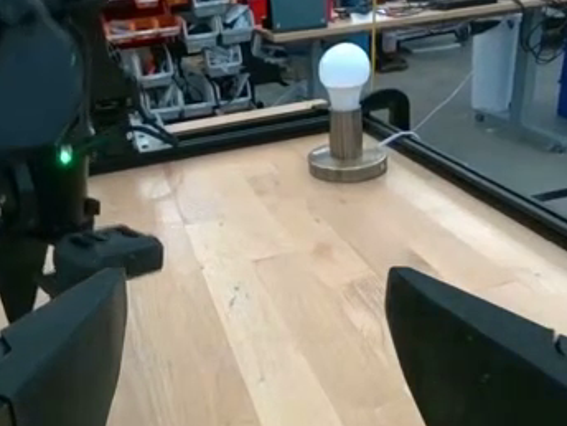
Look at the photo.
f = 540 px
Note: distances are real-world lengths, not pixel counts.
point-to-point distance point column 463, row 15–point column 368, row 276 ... 238.8 cm
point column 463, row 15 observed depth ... 253.6 cm
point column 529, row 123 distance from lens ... 327.6 cm
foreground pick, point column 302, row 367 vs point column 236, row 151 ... point column 302, row 367
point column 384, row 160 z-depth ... 66.9 cm
